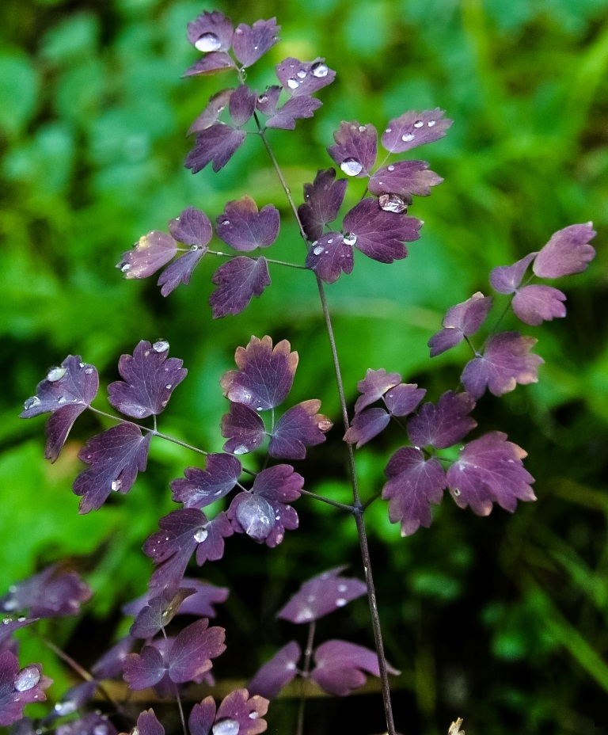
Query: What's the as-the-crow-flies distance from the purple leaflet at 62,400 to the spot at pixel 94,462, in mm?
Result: 15 mm.
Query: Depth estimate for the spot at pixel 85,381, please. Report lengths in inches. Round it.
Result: 8 in.
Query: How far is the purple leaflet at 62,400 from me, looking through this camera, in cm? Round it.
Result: 20 cm.
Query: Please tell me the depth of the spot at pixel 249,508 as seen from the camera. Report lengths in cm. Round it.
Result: 18 cm.
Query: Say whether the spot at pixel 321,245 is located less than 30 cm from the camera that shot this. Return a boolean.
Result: True
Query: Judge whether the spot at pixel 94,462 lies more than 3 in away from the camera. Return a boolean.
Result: True
